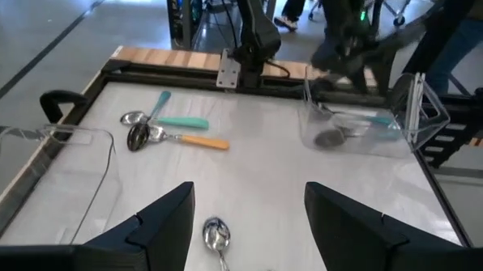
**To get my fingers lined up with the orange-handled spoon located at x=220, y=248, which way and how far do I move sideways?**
Left by 2.0 centimeters.

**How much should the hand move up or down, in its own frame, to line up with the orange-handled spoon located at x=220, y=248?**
Down by 22.8 centimeters.

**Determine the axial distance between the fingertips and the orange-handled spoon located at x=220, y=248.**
Roughly 22.9 centimeters.

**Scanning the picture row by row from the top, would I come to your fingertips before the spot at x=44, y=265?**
Yes.

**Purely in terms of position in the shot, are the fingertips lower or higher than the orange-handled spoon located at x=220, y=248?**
Higher.

